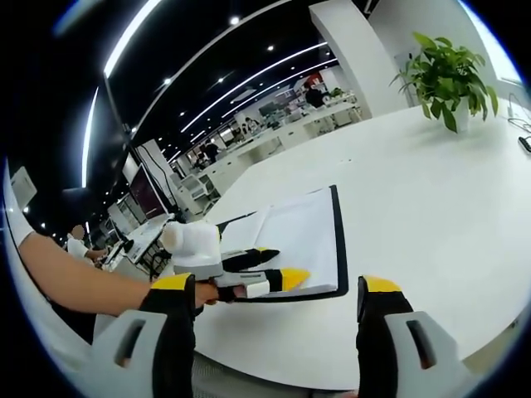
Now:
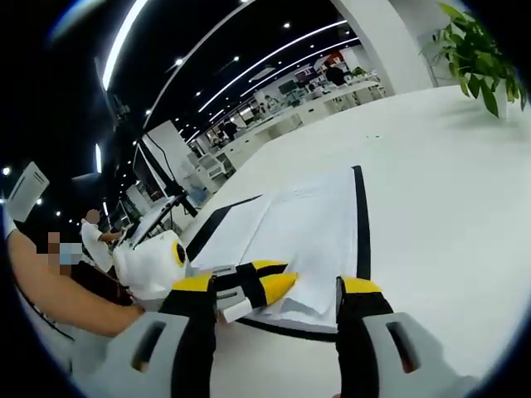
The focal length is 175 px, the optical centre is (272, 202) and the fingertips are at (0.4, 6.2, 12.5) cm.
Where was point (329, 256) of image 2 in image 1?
[316, 261]
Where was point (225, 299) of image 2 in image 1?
[249, 278]
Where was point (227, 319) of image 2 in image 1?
[248, 295]
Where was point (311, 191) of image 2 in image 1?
[298, 208]
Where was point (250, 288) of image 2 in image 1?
[271, 274]
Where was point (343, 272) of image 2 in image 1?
[327, 273]
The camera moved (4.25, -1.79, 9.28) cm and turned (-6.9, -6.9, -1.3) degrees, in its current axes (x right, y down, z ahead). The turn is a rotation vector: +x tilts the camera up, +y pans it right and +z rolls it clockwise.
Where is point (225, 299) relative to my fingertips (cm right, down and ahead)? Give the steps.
In image 1: (249, 278)
Lens distortion: too large to triangulate
Estimated depth ~ 15.3 cm
Right of the camera ~ -4.8 cm
Down from the camera ~ 9.8 cm
Offset = (right, down, depth) - fingertips = (-4.8, 9.8, 15.3) - (0.4, 6.2, 12.5) = (-5.2, 3.6, 2.8) cm
Would closing now pinch that exact spot? no
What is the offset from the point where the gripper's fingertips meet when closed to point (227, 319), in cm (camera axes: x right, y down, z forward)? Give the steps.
In image 1: (248, 295)
Lens distortion: too large to triangulate
Estimated depth ~ 13.8 cm
Right of the camera ~ -4.3 cm
Down from the camera ~ 11.4 cm
Offset = (right, down, depth) - fingertips = (-4.3, 11.4, 13.8) - (0.4, 6.2, 12.5) = (-4.7, 5.2, 1.3) cm
Would closing now pinch that exact spot? no
